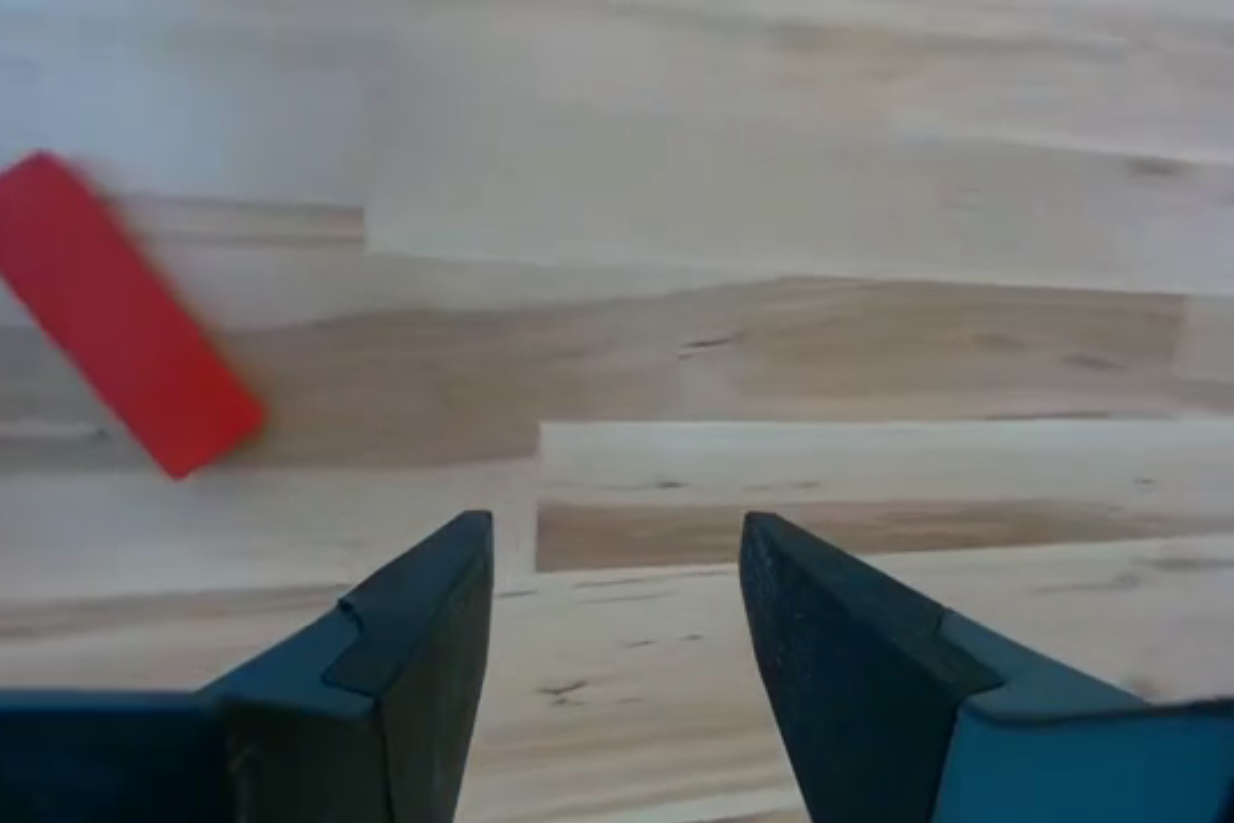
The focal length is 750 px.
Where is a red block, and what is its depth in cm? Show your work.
Location: (42, 228)
Edge pixels: (64, 350), (156, 274)
Apparent span = √((156 − 64)² + (350 − 274)²) = 119 px
Real span ≈ 2.6 cm
Depth = focal length × real span / apparent span = 750 × 2.6 / 119 = 16.4 cm
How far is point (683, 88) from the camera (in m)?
0.20
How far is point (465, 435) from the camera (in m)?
0.20
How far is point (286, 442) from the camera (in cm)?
19.4
